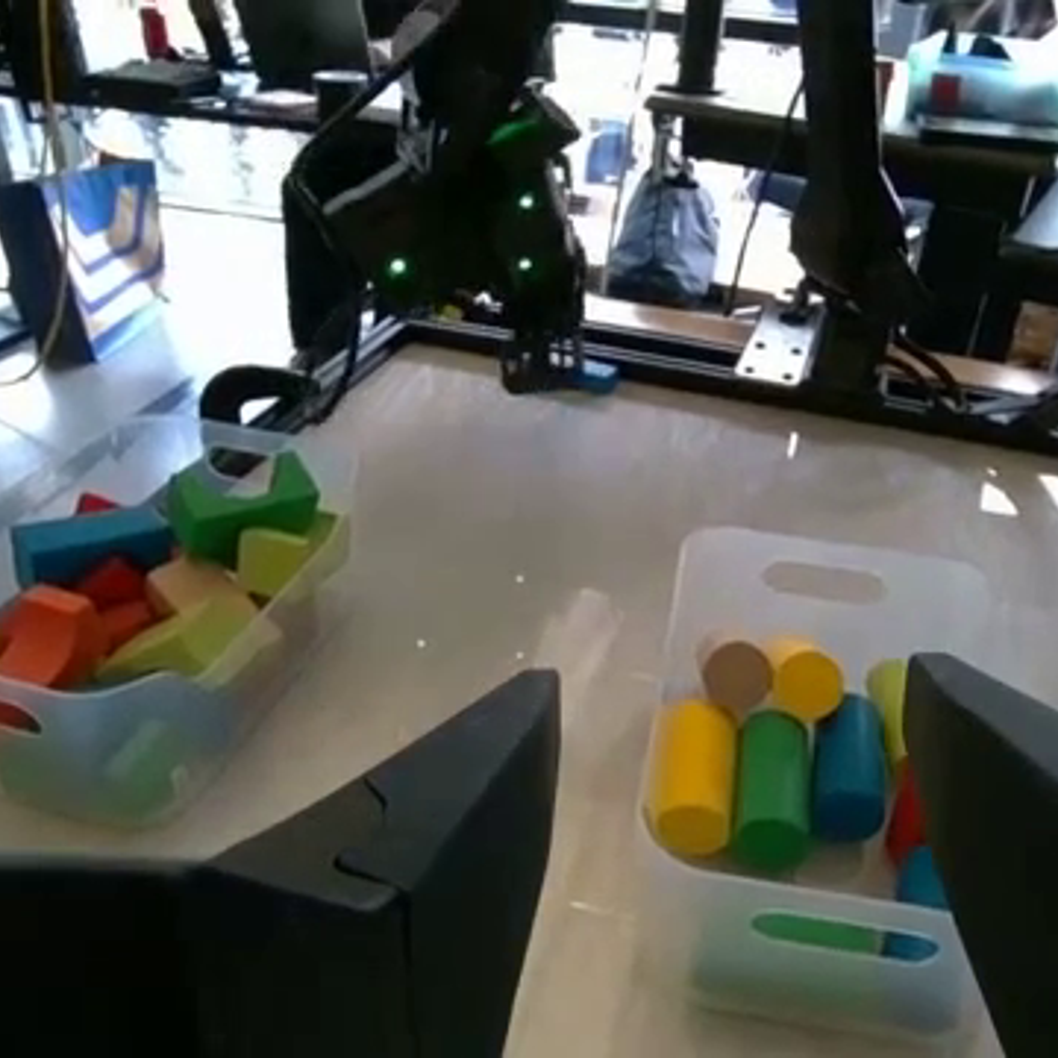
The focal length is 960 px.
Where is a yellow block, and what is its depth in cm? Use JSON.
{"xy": [697, 745], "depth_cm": 39.2}
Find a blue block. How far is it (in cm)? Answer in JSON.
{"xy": [63, 545], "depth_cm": 41.3}
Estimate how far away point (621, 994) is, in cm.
33.7
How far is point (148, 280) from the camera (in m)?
2.983
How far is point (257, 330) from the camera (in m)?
3.013
